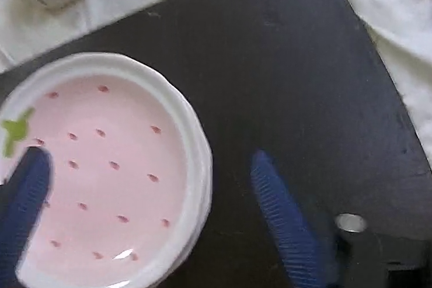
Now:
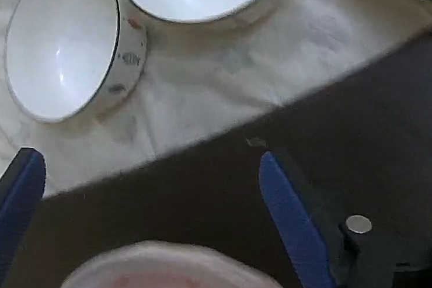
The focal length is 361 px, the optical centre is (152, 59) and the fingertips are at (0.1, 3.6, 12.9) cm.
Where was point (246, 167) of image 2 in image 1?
[147, 28]
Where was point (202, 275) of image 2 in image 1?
[112, 77]
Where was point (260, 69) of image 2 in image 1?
out of view
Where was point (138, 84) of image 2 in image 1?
out of view
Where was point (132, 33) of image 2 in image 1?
out of view
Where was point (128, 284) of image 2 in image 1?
[57, 95]
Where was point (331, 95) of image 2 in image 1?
out of view
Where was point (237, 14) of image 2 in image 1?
out of view
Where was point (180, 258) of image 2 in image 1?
[98, 57]
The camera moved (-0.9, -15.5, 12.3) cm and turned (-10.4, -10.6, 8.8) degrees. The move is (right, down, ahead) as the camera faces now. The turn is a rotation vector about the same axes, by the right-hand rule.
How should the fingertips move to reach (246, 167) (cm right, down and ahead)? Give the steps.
Match in image 1: (147, 28)
Lens distortion: small
Without the rotation = (147, 28) rotated by (10.4, 10.6, -8.8) degrees = (205, -45)
Disparity in y = -45 − 167 = -212 px
Pixels from centre = -45 − 59 = -104 px
Depth = (focal length × move down − pixels from centre × move ahead) / disparity = (361 × (-15.5) − (-104) × 12.3) / (-212) = (-5595.5 − (-1279.2)) / (-212) = -4316.3 / (-212) = 20.4 cm
Right of the camera ≈ 5.6 cm
Down from the camera ≈ 6.5 cm
Offset = (right, down, depth) − fingertips = (5.6, 6.5, 20.4) − (0.1, 3.6, 12.9) = (5.5, 2.9, 7.5) cm
Between the fingers? no
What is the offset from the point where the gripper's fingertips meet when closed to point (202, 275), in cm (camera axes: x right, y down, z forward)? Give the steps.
Match in image 1: (112, 77)
Lens distortion: too large to triangulate
Estimated depth ≈ 16.2 cm
Right of the camera ≈ 2.6 cm
Down from the camera ≈ 11.2 cm
Offset = (right, down, depth) − fingertips = (2.6, 11.2, 16.2) − (0.1, 3.6, 12.9) = (2.5, 7.6, 3.3) cm
Between the fingers? no
